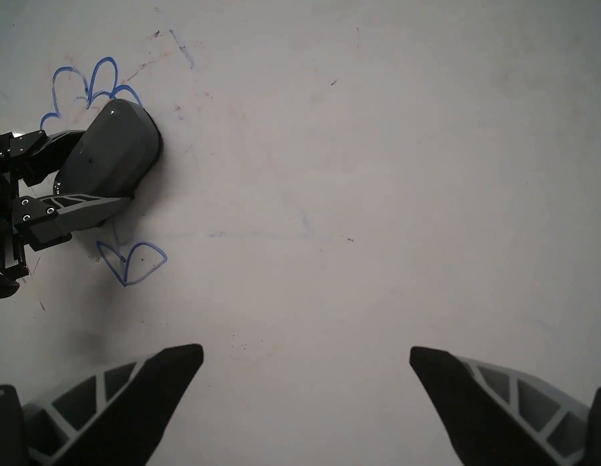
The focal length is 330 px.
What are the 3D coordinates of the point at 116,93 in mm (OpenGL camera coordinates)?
(-161, 125, -275)

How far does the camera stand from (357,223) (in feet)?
0.73

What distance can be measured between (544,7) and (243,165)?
0.749ft

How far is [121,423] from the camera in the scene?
6.8 centimetres

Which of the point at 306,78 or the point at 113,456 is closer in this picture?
the point at 113,456

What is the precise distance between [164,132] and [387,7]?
0.618ft

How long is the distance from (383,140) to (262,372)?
19.9cm

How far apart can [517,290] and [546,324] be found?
3.1 centimetres

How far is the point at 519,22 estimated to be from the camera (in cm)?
17.8

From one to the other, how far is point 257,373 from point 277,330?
45 mm

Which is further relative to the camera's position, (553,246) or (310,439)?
(310,439)

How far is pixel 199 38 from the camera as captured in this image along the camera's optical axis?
0.807 feet

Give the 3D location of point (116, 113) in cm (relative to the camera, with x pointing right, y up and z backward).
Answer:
(-14.2, 9.4, -24.3)

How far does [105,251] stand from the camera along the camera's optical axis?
0.970 ft

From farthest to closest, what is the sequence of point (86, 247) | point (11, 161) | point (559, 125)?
point (86, 247)
point (11, 161)
point (559, 125)

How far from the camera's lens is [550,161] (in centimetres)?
18.1

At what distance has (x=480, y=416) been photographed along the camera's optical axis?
69 mm

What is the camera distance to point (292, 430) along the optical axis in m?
0.25

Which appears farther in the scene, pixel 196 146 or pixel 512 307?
pixel 196 146

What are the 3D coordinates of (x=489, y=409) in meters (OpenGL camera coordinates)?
(0.044, -0.040, -0.066)

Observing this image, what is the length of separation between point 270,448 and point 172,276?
0.572 feet

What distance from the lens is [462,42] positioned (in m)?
0.19

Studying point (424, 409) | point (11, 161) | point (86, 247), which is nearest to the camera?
point (424, 409)
